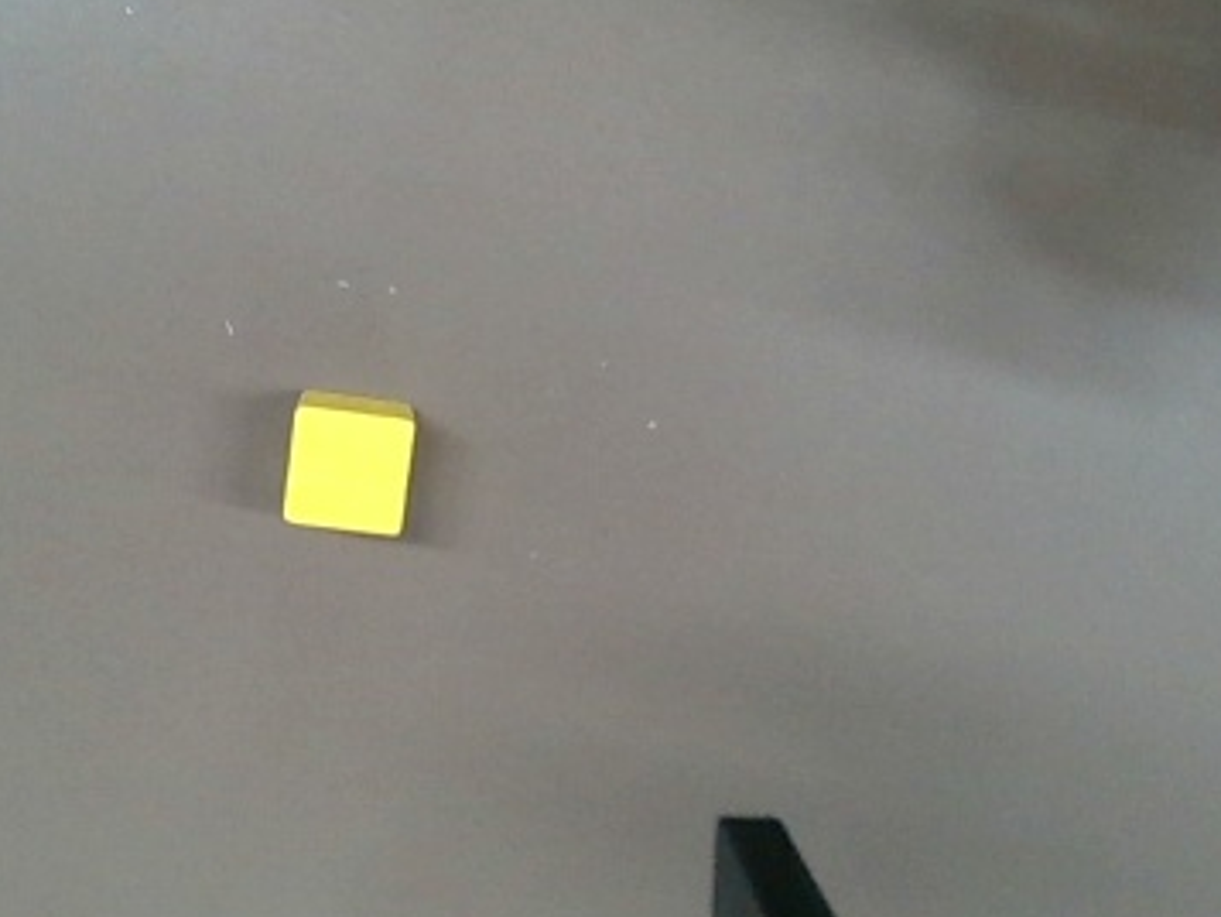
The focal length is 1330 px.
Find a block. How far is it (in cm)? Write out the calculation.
Position in the image: (353, 446)
Opposite edges: (342, 528), (358, 398)
Span in pixels = √((358 - 342)² + (528 - 398)²) = 131 px
Real span ≈ 5.4 cm
Depth = focal length × real span / span in pixels = 1330 × 5.4 / 131 = 54.8 cm
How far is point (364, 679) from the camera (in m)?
0.61
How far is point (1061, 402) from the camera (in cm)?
59.3
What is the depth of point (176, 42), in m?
0.57
